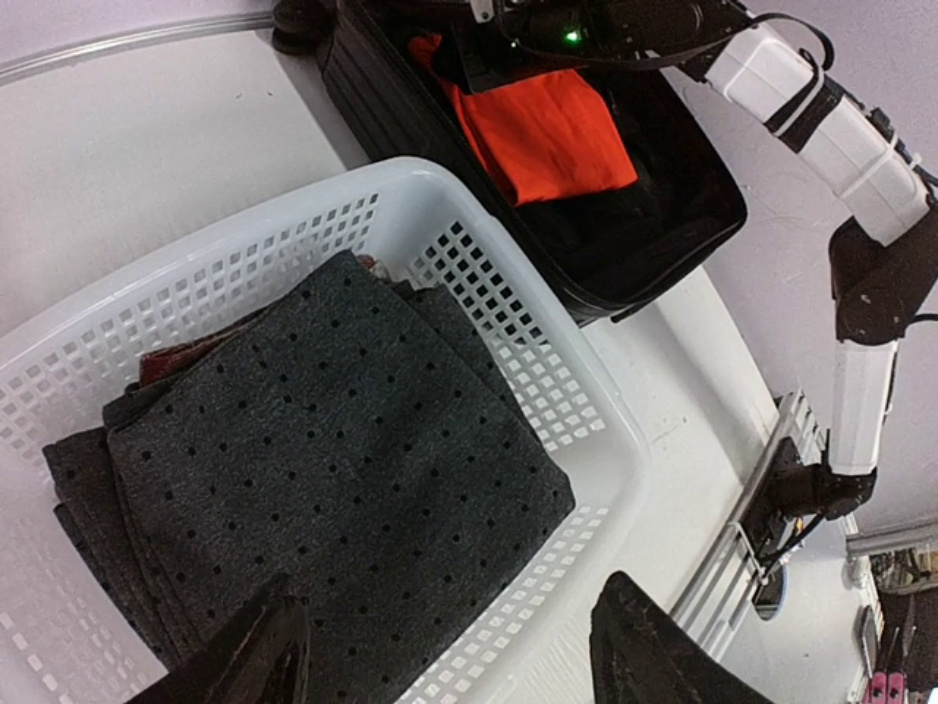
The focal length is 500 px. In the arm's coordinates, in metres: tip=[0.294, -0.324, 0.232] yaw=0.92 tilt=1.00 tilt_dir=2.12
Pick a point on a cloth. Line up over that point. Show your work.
Cloth: pixel (349, 451)
Going straight down, the gripper lands at: (275, 574)
Error right in the image ≈ 0.022 m
Error up in the image ≈ 0.068 m
Image right, in the arm's axes = (cos(yaw), sin(yaw)) = (cos(0.92), sin(0.92)) = (0.606, 0.796)
Image up, in the arm's axes = (-sin(yaw), cos(yaw)) = (-0.796, 0.606)
Move = error right × image right + error up × image up = 0.022 × (0.606, 0.796) + 0.068 × (-0.796, 0.606) = (-0.041, 0.059) m
Target = tip + move = (0.294, -0.324) + (-0.041, 0.059) = (0.253, -0.265) m
Distance to move = √((-0.041)² + 0.059²) = 0.072 m
Already lined up (within 0.02 m)? 0.072 ≥ 0.02, so no
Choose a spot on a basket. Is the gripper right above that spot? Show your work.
Basket: pixel (69, 649)
Going straight down, the gripper lands at: (275, 574)
Error right in the image ≈ -0.121 m
Error up in the image ≈ -0.063 m
Image right, in the arm's axes = (cos(yaw), sin(yaw)) = (cos(0.92), sin(0.92)) = (0.606, 0.796)
Image up, in the arm's axes = (-sin(yaw), cos(yaw)) = (-0.796, 0.606)
Move = error right × image right + error up × image up = -0.121 × (0.606, 0.796) + (-0.063) × (-0.796, 0.606) = (-0.023, -0.134) m
Target = tip + move = (0.294, -0.324) + (-0.023, -0.134) = (0.271, -0.458) m
Distance to move = √((-0.023)² + (-0.134)²) = 0.136 m
Lined up (within 0.02 m)? 0.136 ≥ 0.02, so no
